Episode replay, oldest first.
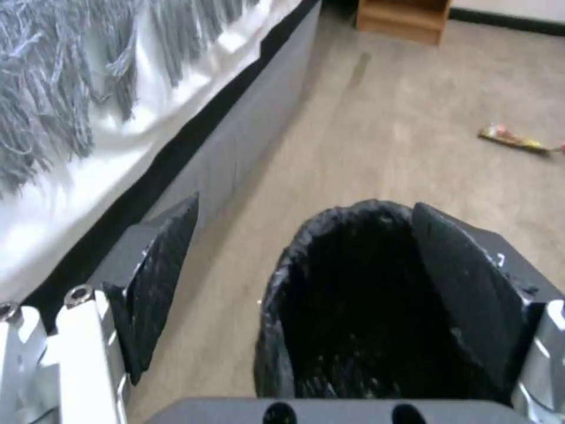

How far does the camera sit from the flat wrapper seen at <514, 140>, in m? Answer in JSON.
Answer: {"estimate_m": 0.909}
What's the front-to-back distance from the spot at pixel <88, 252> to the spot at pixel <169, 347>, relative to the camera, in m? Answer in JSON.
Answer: {"estimate_m": 0.166}
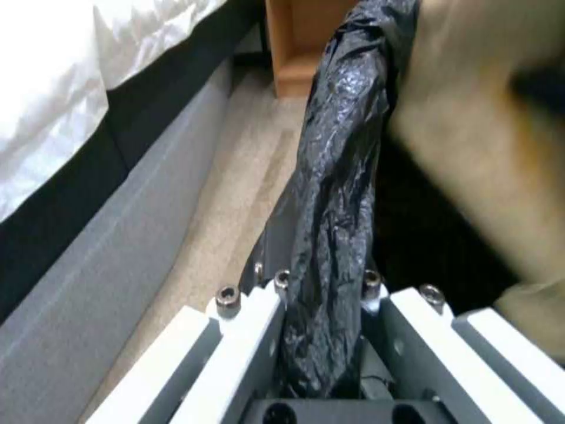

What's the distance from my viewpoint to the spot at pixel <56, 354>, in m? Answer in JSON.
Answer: {"estimate_m": 0.408}
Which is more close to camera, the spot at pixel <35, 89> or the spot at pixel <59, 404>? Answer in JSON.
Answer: {"estimate": "spot at pixel <35, 89>"}
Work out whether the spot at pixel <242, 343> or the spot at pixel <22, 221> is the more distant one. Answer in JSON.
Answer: {"estimate": "spot at pixel <22, 221>"}
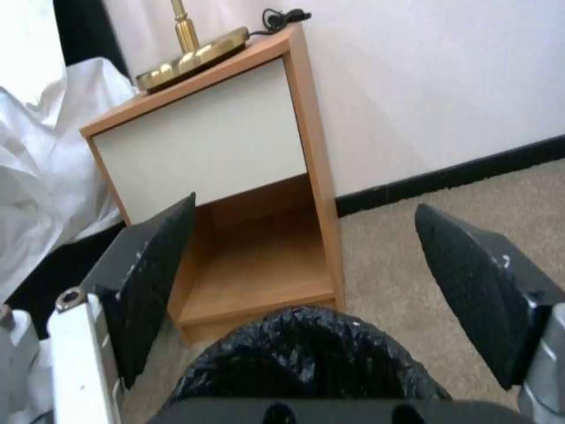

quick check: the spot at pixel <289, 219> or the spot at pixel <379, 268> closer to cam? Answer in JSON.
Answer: {"estimate": "spot at pixel <379, 268>"}
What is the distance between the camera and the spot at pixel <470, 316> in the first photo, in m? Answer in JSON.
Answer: {"estimate_m": 0.098}
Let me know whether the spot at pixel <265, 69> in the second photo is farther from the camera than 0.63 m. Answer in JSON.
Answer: {"estimate": true}
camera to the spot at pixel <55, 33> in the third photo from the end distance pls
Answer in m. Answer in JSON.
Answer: {"estimate_m": 0.239}
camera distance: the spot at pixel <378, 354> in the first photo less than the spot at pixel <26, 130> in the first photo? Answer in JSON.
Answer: {"estimate": false}
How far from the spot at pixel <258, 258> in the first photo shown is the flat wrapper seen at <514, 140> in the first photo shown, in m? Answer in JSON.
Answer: {"estimate_m": 0.875}
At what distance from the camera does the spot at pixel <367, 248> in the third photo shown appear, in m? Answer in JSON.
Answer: {"estimate_m": 0.762}
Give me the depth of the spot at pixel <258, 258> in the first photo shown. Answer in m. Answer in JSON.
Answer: {"estimate_m": 0.664}
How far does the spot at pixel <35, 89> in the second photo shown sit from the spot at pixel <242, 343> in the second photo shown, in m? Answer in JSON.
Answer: {"estimate_m": 0.389}
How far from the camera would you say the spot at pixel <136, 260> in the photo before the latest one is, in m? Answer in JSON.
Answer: {"estimate_m": 0.544}
